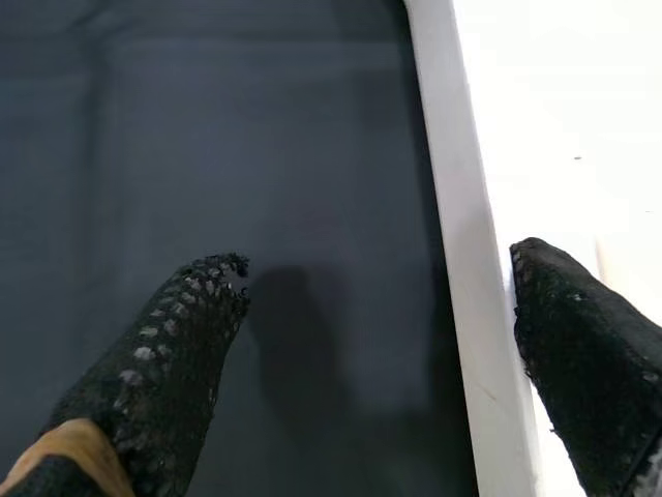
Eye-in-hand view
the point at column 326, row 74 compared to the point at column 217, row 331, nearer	The point at column 217, row 331.
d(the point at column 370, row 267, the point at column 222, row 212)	6 centimetres.
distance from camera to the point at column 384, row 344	14 centimetres.
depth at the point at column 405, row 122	17 centimetres.
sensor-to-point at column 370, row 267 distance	15 centimetres.
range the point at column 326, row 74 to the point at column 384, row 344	11 centimetres.
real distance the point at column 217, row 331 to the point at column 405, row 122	12 centimetres.
